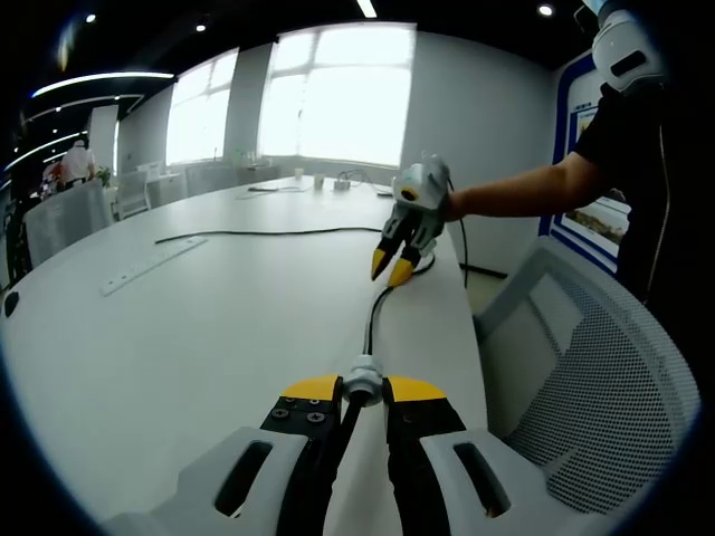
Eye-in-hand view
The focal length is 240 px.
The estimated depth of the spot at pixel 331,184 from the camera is 152.6 centimeters.
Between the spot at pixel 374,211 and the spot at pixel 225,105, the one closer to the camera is the spot at pixel 374,211.
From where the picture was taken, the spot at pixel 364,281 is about 39.6 centimeters away.
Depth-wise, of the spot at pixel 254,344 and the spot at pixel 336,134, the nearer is the spot at pixel 254,344.
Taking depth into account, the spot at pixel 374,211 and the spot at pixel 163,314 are 79.0 centimeters apart.
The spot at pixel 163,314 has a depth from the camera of 23.7 centimeters.
